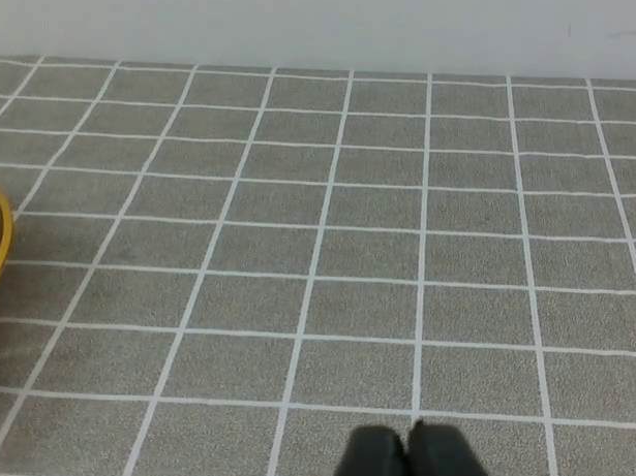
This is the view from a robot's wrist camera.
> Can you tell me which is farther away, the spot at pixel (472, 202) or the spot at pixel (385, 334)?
The spot at pixel (472, 202).
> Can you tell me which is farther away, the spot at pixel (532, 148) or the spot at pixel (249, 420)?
The spot at pixel (532, 148).
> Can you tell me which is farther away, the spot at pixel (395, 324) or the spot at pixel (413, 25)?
The spot at pixel (413, 25).
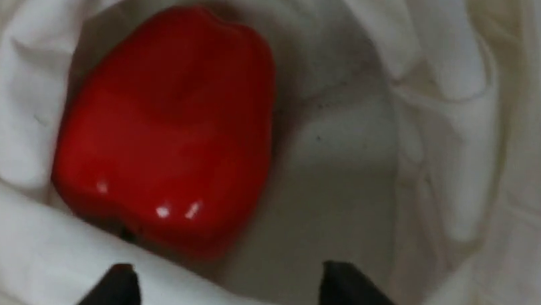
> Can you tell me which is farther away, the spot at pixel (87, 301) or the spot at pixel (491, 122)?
The spot at pixel (491, 122).
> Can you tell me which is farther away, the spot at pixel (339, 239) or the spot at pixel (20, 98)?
The spot at pixel (339, 239).
